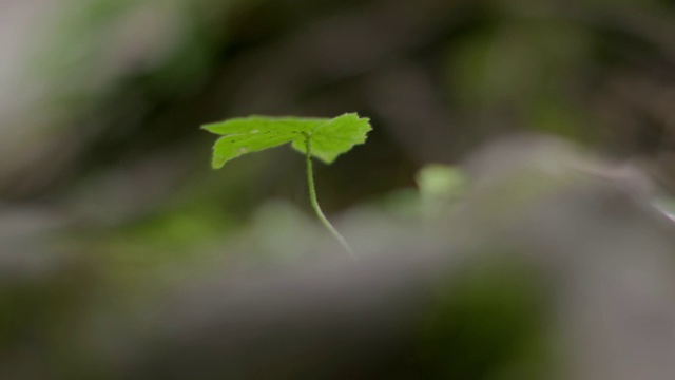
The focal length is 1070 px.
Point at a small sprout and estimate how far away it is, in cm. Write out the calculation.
Pixel: (301, 140)
Edges: (204, 128), (362, 143)
Span in pixels = √((362 - 204)² + (143 - 128)²) = 159 px
Real span ≈ 2.9 cm
Distance = focal length · real span / span in pixels = 1070 · 2.9 / 159 = 19.5 cm
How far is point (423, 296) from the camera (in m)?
0.166
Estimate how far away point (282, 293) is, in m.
0.173
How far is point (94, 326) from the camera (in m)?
0.170
